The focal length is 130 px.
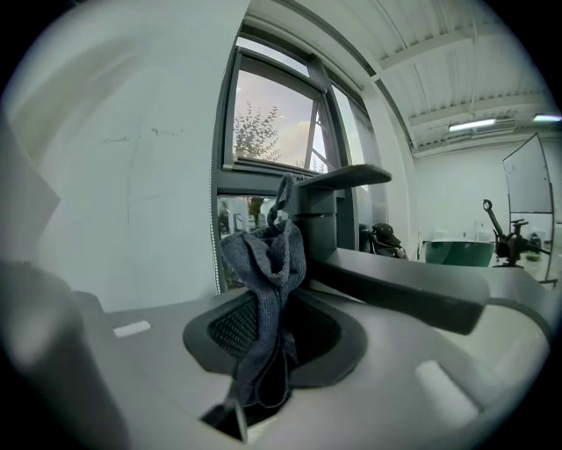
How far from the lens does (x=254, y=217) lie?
0.576 metres

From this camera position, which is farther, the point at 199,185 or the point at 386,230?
the point at 386,230

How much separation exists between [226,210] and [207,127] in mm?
392

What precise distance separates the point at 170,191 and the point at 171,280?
10.3cm

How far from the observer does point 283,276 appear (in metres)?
0.086

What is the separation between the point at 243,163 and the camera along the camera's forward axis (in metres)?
0.449

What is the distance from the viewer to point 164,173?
0.396 feet

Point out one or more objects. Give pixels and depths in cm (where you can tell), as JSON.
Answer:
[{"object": "grey-blue cloth", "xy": [262, 259], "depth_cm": 9.3}, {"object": "dark faucet", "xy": [317, 216]}, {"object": "window", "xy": [269, 122]}]

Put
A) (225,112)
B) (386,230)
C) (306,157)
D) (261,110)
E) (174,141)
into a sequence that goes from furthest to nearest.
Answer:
(386,230), (306,157), (261,110), (225,112), (174,141)

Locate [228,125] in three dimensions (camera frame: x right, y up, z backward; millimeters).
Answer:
(-179, 357, -411)

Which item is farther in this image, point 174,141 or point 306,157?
point 306,157

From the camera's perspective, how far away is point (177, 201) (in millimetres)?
130

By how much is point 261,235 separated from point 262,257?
1.9cm

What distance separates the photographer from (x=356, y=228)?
766mm

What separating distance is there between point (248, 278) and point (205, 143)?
169mm

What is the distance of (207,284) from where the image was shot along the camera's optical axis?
0.476 ft

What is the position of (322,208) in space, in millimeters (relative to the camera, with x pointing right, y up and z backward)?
(39, 12, -112)

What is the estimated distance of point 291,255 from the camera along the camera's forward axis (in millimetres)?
93
